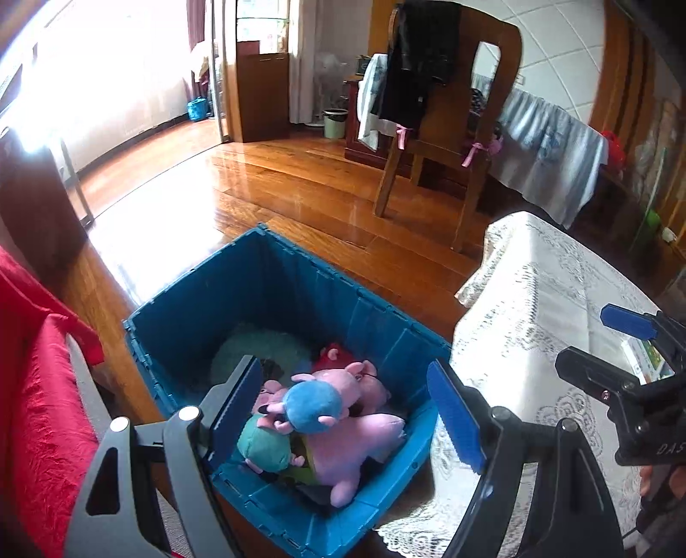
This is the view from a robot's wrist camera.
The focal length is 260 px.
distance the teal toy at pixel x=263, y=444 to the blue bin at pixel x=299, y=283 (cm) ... 35.0
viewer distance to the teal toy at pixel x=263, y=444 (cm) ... 39.4
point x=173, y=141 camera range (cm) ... 214.0
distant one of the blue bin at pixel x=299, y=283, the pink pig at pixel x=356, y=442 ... blue bin
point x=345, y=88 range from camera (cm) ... 187.4
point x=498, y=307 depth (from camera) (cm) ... 32.6
